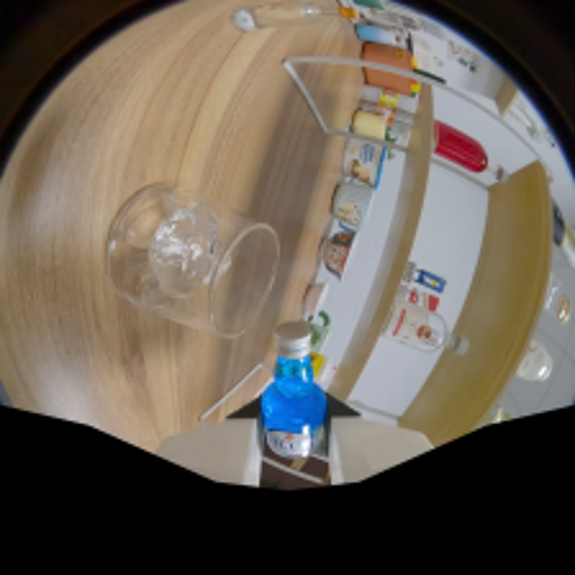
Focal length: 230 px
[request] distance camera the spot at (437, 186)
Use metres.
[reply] 1.516 metres.
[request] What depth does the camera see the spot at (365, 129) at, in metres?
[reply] 0.457 metres.
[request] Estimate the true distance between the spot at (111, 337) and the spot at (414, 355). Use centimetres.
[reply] 228.6 centimetres.
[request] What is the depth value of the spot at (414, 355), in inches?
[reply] 73.1 inches.
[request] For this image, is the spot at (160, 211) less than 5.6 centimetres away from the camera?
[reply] No.
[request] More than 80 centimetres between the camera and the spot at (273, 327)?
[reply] No.
